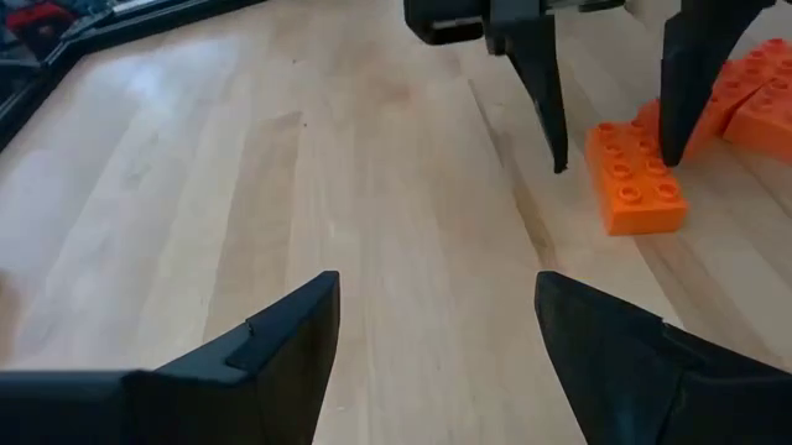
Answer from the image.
**Which way — right or left — should the gripper move to back off from the small orange block at [760, 125]?**
left

**With respect to the near-edge orange block at [641, 202], is the small orange block at [760, 125] on the right or the left as seen in the photo?**
right

**Up or down in the image: which way must the near-edge orange block at [641, 202] move to reach the small orange block at [760, 125]?**
up

**If the camera-carrying gripper advances 30 centimeters, do the fingertips travel past the point even with the small orange block at [760, 125]? Answer yes or no.**
yes

